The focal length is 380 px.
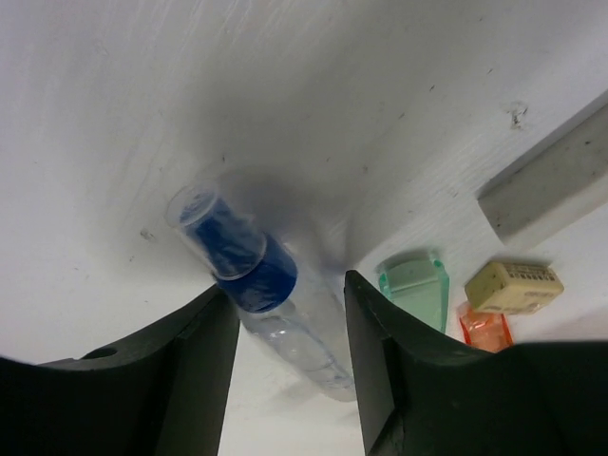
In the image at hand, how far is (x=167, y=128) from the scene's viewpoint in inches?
3.88

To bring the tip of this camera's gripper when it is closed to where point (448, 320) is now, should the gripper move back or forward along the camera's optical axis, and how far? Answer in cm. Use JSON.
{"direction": "forward", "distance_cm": 4.3}

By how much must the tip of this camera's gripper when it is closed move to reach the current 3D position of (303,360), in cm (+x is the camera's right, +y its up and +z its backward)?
(0.4, -3.5, -0.8)

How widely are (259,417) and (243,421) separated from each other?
0.014 m

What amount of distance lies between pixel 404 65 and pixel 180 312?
0.284ft

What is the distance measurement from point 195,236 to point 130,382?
57 mm

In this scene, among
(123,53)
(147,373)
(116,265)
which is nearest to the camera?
(147,373)

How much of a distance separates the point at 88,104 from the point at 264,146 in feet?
0.147

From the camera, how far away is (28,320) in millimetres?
158

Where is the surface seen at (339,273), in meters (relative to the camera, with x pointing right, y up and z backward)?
(0.014, -0.017, -0.154)

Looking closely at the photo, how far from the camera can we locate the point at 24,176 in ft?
0.344

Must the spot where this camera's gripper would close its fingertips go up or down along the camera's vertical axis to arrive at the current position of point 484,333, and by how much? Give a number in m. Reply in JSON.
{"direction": "down", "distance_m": 0.033}

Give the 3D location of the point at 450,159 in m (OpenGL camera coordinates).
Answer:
(0.045, 0.022, -0.115)

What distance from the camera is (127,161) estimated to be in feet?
0.343

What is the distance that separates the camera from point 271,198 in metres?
0.120

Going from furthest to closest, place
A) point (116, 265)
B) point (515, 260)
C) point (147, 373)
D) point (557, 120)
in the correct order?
point (515, 260), point (116, 265), point (557, 120), point (147, 373)

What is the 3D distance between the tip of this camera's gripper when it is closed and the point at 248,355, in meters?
0.077

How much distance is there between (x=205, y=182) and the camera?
113mm

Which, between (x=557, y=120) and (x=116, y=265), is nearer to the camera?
(x=557, y=120)

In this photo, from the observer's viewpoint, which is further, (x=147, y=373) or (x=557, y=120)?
(x=557, y=120)

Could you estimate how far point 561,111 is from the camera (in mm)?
106

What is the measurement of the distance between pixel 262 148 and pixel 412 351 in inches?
2.61

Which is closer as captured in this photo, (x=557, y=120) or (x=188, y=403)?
(x=188, y=403)

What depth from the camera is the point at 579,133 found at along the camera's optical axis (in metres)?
0.110

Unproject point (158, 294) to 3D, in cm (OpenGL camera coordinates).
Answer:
(-6.1, -2.6, -15.3)

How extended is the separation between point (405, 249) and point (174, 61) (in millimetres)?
103

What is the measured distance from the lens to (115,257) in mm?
134
